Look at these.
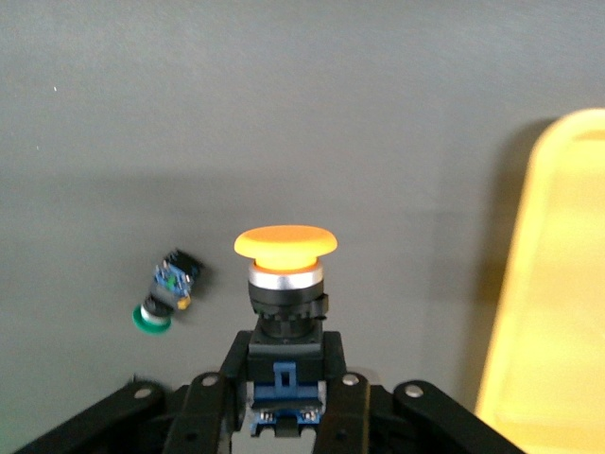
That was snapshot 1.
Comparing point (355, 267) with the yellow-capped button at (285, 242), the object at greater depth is point (355, 267).
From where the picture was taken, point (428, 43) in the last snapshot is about 274 millimetres away.
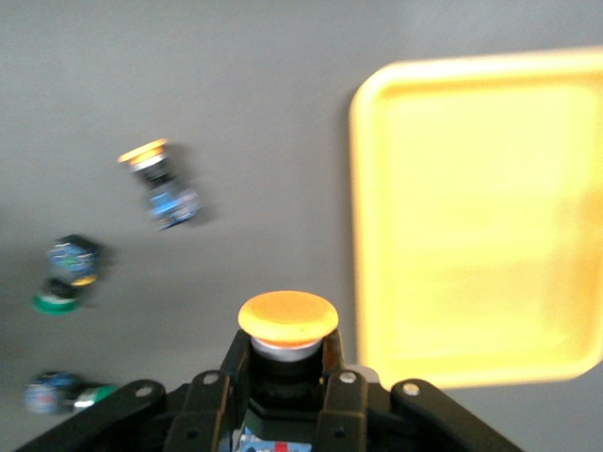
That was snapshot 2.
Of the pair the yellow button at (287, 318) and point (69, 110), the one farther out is point (69, 110).
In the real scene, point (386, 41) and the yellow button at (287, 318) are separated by 297 millimetres, point to point.
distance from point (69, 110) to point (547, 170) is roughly 479 millimetres
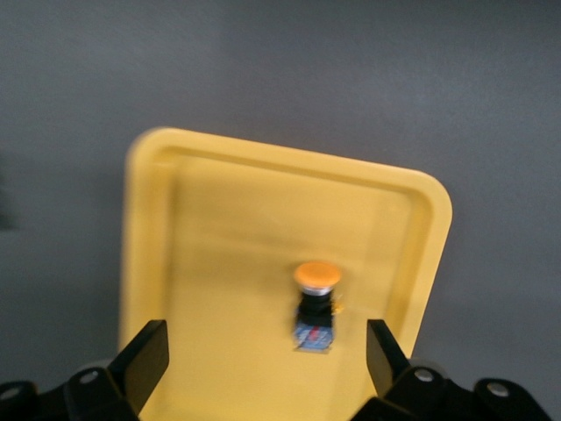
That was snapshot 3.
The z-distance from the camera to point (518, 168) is 282 millimetres.
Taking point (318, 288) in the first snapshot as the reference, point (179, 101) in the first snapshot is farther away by 172 millimetres.
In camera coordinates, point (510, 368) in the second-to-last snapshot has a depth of 404 millimetres.
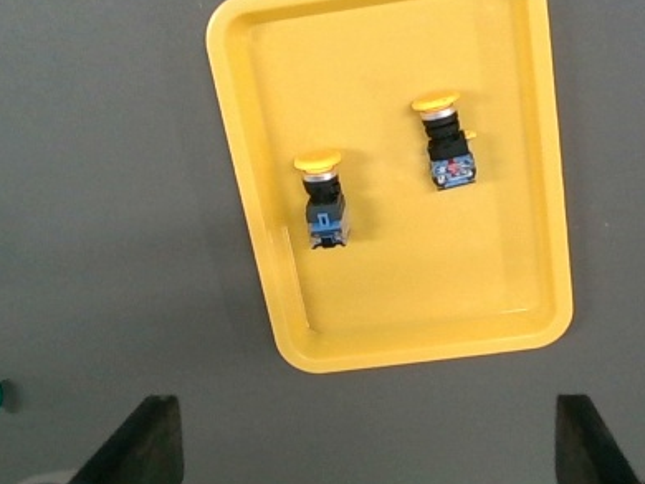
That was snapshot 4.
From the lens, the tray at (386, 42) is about 509 millimetres away.
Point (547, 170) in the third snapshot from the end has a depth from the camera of 368 millimetres.
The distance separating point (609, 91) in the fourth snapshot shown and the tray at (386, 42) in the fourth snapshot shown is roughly 189 millimetres.
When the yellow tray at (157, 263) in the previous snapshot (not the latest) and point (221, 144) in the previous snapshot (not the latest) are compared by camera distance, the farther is the yellow tray at (157, 263) in the previous snapshot (not the latest).
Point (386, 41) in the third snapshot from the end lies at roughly 337 millimetres from the camera.
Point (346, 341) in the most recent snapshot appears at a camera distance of 605 millimetres.
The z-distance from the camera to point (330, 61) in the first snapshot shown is 286 millimetres.
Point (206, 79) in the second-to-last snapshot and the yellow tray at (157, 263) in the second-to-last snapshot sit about 176 millimetres from each other.
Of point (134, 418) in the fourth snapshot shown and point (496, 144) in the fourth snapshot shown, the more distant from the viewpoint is point (496, 144) in the fourth snapshot shown.
